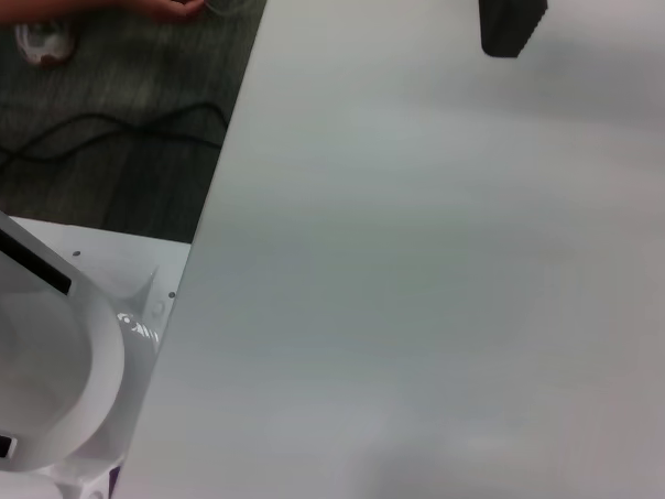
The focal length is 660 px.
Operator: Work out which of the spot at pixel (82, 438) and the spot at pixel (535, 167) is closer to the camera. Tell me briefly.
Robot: The spot at pixel (535, 167).
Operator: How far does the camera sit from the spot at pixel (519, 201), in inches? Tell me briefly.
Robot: Roughly 9.8 in.
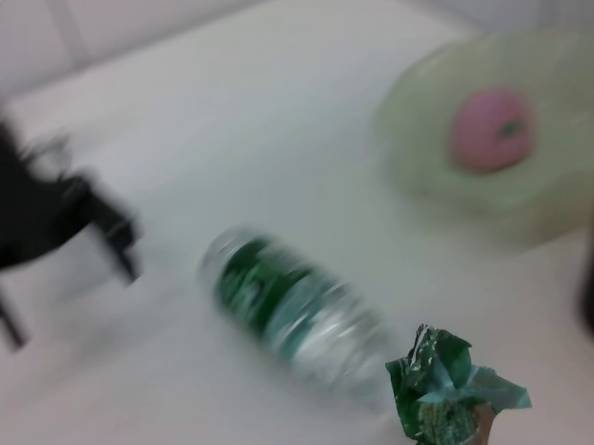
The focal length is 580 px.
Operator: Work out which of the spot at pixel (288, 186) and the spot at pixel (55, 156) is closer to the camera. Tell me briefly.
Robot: The spot at pixel (288, 186).
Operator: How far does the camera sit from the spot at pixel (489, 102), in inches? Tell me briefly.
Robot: Roughly 17.8 in.
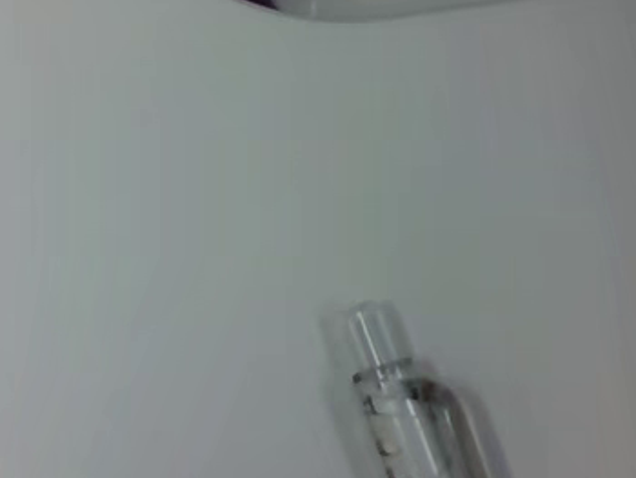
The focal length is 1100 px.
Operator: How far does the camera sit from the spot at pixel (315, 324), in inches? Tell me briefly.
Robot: Roughly 7.8 in.
